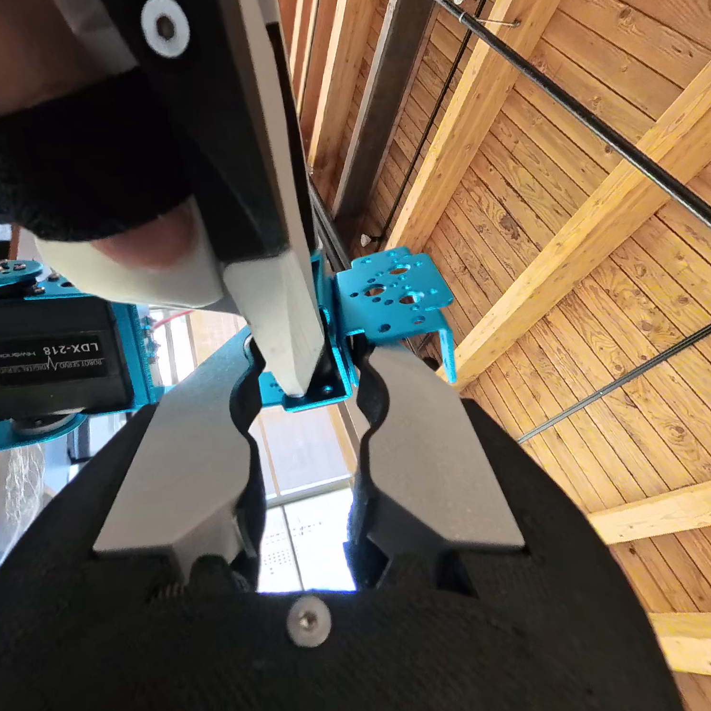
For this image, determine the depth of pixel (297,35).
A) 657 centimetres B) 937 centimetres C) 461 centimetres
C
Please report the distance between the lens and pixel (297,489).
A) 361 centimetres B) 231 centimetres C) 95 centimetres D) 148 centimetres
A
depth check: pixel (287,397) vs pixel (289,492), which is farther
A) pixel (287,397) B) pixel (289,492)
B
Estimate how far pixel (287,397) lies from pixel (644,287) in the physical scene.
A) 139 centimetres B) 81 centimetres C) 413 centimetres D) 240 centimetres
D
From this vantage point, how far off is pixel (11,520)?
A) 46 centimetres B) 28 centimetres
A
distance from camera to pixel (644,287)?
A) 36 centimetres B) 115 centimetres C) 205 centimetres D) 65 centimetres
C
Estimate depth: pixel (681,387).
A) 138 centimetres B) 198 centimetres C) 96 centimetres D) 285 centimetres
B
